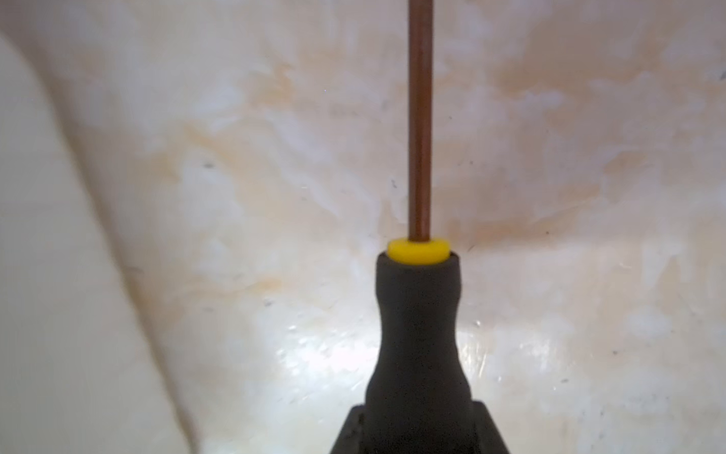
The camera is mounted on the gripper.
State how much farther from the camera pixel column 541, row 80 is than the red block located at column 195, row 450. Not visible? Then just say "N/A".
N/A

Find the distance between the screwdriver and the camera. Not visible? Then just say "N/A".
68 millimetres.

